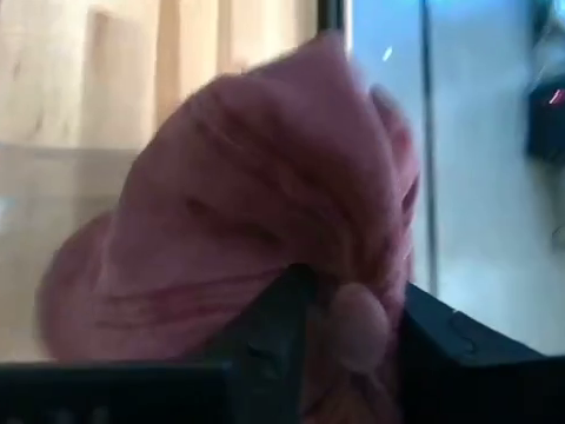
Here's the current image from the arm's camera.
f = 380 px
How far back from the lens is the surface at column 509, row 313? Approximately 2.072 m
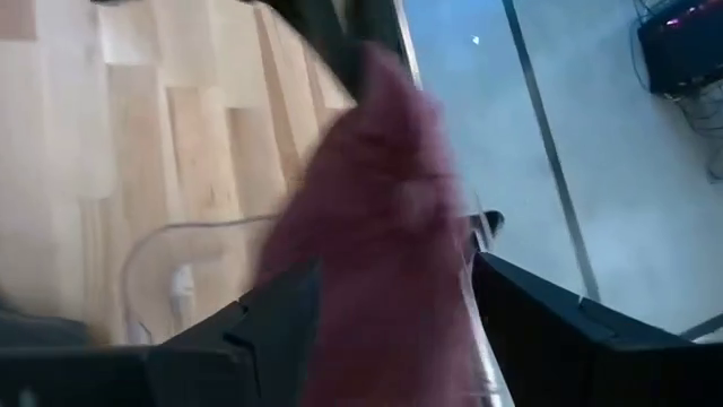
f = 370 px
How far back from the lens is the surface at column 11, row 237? Approximately 0.268 m
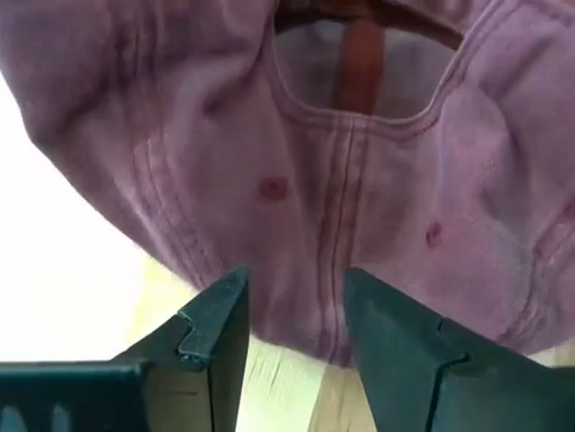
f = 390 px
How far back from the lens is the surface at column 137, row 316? Approximately 0.141 m
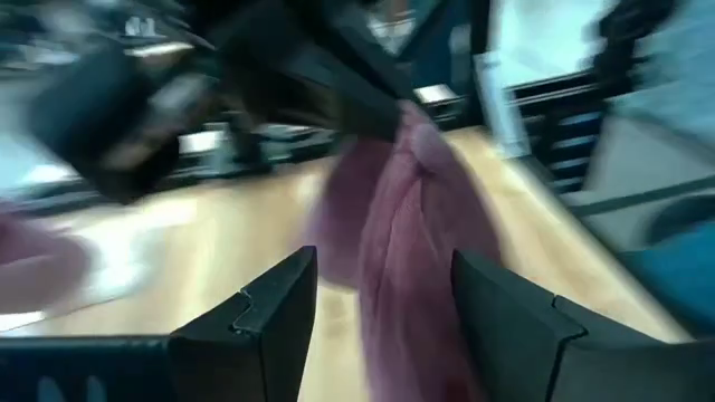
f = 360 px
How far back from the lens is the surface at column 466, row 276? Approximately 0.093 m
